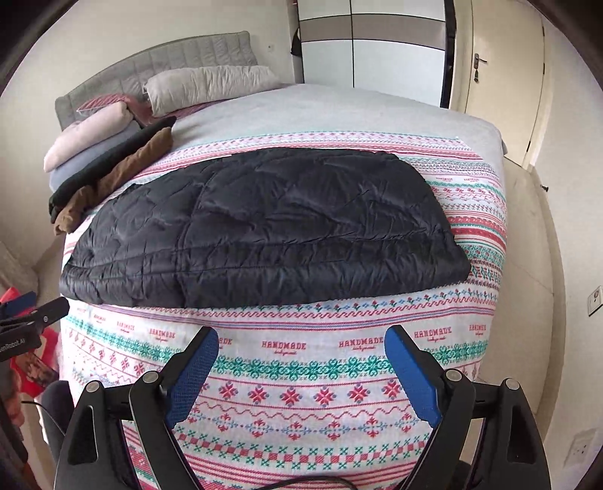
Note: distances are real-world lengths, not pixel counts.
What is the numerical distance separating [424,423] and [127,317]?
1.164 feet

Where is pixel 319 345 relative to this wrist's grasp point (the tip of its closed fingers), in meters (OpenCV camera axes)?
(0.016, 0.040, 0.080)

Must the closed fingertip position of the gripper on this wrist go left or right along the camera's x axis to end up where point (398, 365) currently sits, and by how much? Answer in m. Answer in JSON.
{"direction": "right", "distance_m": 0.044}

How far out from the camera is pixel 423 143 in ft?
1.740

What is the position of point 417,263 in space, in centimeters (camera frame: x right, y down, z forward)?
(11.2, 0.1, 20.7)

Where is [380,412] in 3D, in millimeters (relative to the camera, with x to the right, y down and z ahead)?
(65, 122, 155)

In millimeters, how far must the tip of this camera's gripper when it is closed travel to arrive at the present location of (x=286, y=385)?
92

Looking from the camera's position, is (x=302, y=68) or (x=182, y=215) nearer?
(x=182, y=215)

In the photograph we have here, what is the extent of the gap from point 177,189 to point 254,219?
152 millimetres

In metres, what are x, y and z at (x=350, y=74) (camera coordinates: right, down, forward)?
(0.483, -1.863, 1.710)

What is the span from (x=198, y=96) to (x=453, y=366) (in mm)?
1652

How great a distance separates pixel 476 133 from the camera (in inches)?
25.28

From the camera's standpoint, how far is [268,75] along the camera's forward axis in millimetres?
1239

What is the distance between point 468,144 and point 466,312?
672 mm

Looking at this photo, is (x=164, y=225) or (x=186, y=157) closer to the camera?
(x=164, y=225)

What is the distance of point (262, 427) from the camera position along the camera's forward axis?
0.157 meters

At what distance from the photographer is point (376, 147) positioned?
51.5 centimetres

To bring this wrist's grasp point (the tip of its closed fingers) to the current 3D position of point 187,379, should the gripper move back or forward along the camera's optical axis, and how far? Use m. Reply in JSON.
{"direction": "back", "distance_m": 0.054}

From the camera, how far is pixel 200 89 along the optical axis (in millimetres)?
1051

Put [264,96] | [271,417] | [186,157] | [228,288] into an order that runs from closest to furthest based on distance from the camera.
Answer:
[271,417]
[228,288]
[186,157]
[264,96]

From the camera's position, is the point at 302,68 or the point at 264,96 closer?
the point at 264,96

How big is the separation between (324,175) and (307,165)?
3.3 cm

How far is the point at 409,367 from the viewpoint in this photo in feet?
0.275

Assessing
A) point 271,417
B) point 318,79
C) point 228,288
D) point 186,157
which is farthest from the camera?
point 318,79

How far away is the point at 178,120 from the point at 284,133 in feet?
3.079

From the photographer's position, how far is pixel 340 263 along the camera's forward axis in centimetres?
21.2

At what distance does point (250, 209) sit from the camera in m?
0.248
